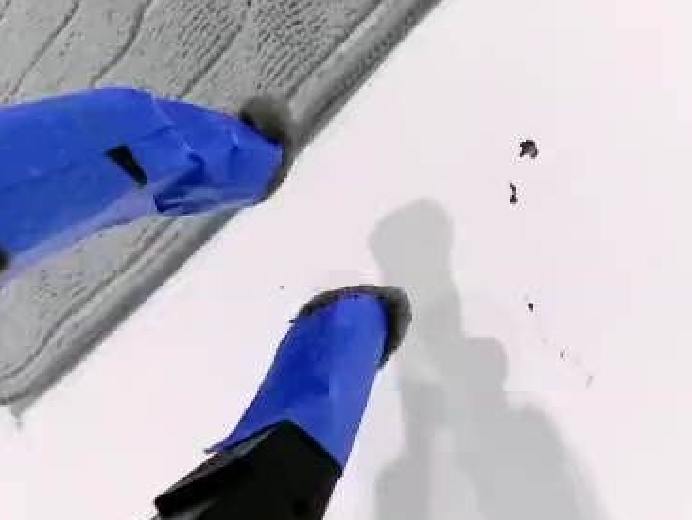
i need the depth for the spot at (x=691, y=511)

13.2 cm

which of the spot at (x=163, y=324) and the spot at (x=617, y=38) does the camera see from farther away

the spot at (x=163, y=324)

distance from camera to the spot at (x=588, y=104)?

14.8 cm

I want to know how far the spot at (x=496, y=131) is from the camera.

15.9 cm

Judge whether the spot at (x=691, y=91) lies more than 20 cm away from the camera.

no

